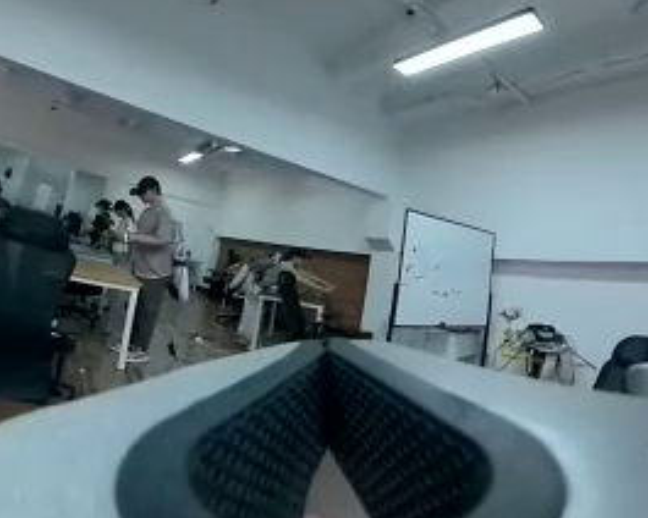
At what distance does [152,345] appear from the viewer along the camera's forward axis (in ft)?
12.187

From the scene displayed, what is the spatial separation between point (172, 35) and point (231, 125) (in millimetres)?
981

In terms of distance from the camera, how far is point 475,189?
3.734 m

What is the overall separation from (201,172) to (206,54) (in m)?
2.897

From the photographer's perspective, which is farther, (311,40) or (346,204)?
(346,204)

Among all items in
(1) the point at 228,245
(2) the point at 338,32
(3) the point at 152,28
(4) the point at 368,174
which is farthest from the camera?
(1) the point at 228,245

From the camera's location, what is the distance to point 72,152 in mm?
4630

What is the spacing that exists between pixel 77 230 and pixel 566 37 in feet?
20.387

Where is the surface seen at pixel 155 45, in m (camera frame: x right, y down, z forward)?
(-1.462, -1.759, 2.610)

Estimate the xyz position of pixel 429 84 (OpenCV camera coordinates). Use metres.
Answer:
(1.184, -1.885, 3.671)

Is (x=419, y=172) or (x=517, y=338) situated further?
(x=419, y=172)

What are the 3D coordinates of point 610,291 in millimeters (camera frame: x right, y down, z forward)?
(2391, 391, 2754)

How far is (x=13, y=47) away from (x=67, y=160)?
301.5 cm

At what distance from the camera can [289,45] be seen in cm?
341.9

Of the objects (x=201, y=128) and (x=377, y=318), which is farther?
(x=377, y=318)

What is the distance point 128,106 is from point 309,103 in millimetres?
1835

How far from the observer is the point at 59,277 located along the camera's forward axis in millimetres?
1688

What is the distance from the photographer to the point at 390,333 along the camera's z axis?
282.9 centimetres

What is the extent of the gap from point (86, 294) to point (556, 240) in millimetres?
4887

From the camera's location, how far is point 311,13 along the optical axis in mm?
2993

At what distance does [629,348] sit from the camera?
1.570 metres

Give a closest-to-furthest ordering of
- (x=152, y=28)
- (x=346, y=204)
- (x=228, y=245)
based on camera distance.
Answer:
(x=152, y=28) < (x=346, y=204) < (x=228, y=245)

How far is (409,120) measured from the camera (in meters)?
4.437
